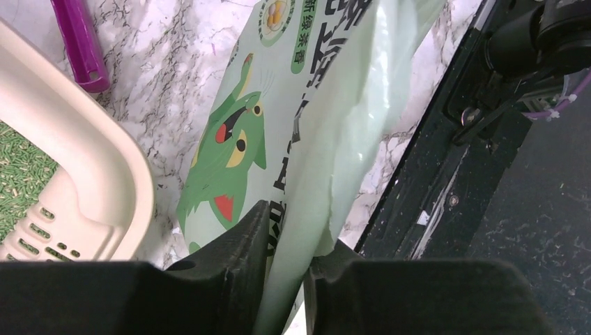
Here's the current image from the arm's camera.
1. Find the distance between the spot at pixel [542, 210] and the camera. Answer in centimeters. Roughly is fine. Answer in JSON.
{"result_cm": 38}
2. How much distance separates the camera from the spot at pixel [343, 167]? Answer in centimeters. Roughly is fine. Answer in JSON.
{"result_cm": 8}
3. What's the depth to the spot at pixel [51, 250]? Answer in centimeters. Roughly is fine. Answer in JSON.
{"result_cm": 20}
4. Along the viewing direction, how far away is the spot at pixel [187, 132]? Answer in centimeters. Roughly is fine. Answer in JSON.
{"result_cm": 30}
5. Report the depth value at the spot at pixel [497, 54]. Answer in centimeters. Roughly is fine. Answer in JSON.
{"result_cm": 33}
